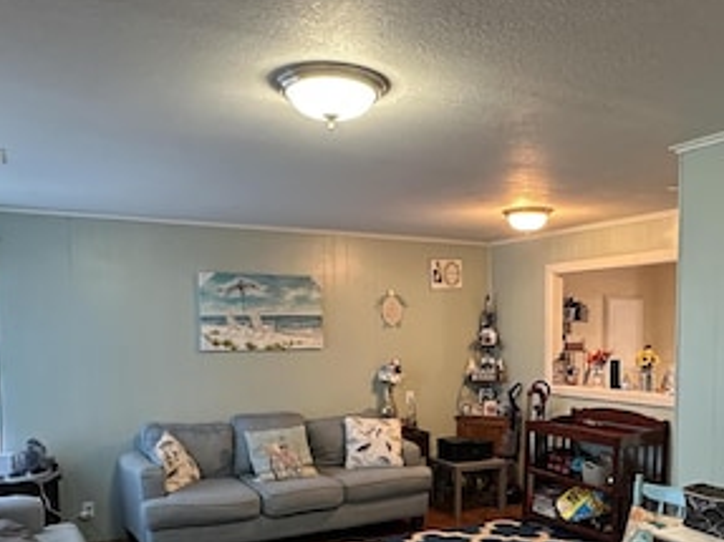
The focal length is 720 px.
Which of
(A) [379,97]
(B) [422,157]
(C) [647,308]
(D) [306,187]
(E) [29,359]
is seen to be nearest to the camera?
(A) [379,97]

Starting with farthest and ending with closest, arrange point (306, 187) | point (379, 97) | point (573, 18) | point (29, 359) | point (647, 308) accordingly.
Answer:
point (647, 308) → point (29, 359) → point (306, 187) → point (379, 97) → point (573, 18)

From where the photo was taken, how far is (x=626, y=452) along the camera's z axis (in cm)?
491

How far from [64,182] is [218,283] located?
5.31 ft

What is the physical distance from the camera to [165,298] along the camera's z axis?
5.69m

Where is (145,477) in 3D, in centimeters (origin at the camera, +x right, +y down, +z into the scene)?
(-142, 137, 472)

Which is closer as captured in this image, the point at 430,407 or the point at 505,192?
the point at 505,192

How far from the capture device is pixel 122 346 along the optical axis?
5.54m

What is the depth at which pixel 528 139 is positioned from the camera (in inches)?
131

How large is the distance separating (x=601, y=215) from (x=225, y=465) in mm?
3370

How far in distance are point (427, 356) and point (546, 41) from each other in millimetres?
4666

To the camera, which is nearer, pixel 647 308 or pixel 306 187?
pixel 306 187

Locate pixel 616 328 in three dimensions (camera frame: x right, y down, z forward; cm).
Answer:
(235, 55, 648)

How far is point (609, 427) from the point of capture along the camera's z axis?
504 cm

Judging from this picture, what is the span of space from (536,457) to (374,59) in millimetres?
4011

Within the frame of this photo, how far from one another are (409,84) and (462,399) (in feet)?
15.1

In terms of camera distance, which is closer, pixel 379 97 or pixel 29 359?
pixel 379 97

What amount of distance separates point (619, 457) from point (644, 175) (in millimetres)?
1978

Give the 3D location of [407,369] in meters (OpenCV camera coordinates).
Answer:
(0.43, 0.93, 6.58)

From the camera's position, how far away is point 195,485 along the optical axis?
5036 millimetres

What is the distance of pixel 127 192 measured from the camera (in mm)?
4766

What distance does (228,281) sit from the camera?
19.3 feet

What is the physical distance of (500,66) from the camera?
8.09 ft
